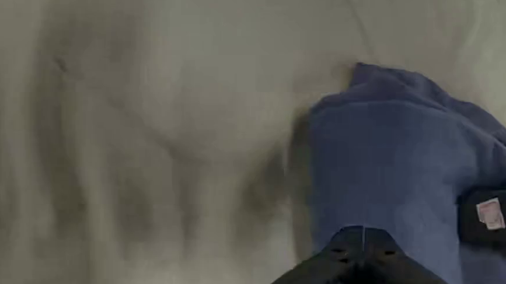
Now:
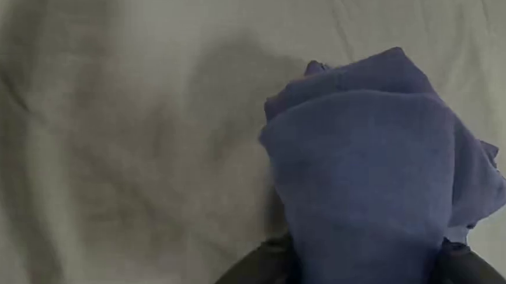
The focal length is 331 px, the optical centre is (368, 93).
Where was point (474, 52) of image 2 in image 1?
[489, 38]
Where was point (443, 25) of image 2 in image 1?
[456, 13]
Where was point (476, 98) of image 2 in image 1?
[494, 81]
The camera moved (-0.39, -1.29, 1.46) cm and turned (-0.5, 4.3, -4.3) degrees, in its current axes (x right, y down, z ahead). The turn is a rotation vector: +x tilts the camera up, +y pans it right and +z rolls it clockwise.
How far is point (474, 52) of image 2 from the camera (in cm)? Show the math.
In image 1: (489, 38)
Lens distortion: too large to triangulate
Estimated depth ≈ 40.1 cm
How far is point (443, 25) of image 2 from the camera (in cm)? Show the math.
In image 1: (456, 13)
Lens distortion: small
Corrected for the turn = (456, 13) rotated by (0.5, -4.3, 4.3) degrees = (436, 17)
Disparity in y = 17 - 25 = -8 px, too small to triangulate
Estimated depth ≈ 35.4 cm
